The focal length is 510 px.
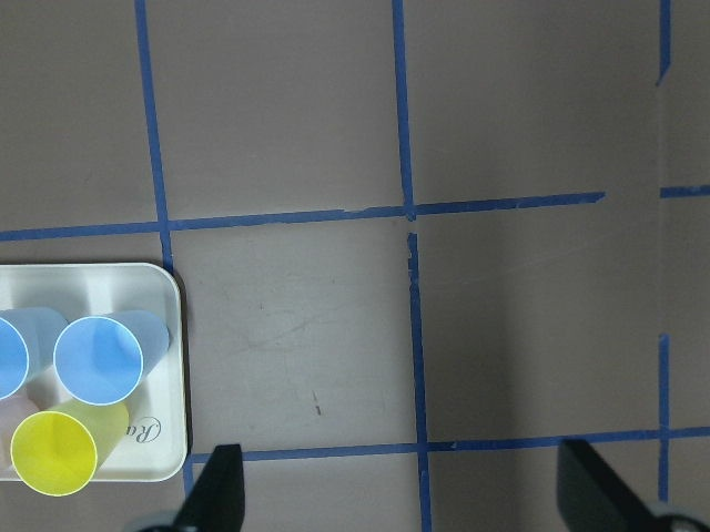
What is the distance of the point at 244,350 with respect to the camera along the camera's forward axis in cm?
50.6

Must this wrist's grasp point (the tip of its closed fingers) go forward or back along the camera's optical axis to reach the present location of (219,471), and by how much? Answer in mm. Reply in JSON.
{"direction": "back", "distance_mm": 32}

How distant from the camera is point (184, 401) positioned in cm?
51.2

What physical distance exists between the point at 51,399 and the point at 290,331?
253 mm

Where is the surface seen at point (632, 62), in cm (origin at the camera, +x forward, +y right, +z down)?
(46.9, 25.0, -18.6)

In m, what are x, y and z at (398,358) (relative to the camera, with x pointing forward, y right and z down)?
(0.504, 0.038, 0.092)

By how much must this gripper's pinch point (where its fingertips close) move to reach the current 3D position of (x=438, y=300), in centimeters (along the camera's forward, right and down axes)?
(33.6, 6.4, -2.4)

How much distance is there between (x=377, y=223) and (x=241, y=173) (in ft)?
0.45

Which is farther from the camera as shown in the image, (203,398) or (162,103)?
(203,398)

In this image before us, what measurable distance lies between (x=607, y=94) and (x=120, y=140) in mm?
456

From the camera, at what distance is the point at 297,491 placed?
1.711 ft

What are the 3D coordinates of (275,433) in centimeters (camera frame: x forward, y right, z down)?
(51.5, -8.5, 17.0)

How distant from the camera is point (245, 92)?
1.566 feet

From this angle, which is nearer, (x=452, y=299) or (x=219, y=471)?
(x=219, y=471)

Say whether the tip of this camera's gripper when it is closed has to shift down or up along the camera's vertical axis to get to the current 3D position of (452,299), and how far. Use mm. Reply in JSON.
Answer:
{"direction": "up", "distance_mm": 25}

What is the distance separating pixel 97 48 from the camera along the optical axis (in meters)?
0.47

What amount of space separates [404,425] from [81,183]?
0.39m

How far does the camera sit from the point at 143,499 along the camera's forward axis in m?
0.53

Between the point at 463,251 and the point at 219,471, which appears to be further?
the point at 463,251

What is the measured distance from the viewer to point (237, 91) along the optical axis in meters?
0.48

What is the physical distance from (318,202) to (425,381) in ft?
0.67

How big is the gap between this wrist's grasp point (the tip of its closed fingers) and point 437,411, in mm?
365

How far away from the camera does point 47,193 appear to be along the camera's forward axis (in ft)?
1.61

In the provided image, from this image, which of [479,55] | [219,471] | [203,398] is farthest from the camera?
[203,398]

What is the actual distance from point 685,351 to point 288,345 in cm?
38.7

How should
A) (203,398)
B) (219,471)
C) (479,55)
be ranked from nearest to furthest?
(219,471), (479,55), (203,398)

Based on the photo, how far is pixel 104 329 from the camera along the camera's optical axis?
0.47 metres
